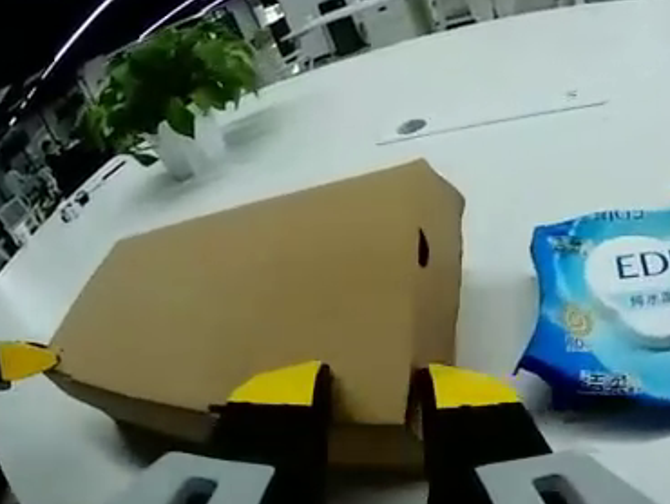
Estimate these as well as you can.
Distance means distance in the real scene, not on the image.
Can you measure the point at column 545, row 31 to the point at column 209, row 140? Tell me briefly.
Estimated: 69.8cm.
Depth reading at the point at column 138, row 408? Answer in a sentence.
It's roughly 17.2cm from the lens.
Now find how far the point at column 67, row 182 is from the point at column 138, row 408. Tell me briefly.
Looks like 312.4cm.
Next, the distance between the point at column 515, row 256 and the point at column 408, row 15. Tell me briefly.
Roughly 301.3cm.
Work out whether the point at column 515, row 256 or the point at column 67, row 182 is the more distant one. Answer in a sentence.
It would be the point at column 67, row 182.
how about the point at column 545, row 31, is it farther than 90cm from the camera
no
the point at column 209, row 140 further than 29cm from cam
yes
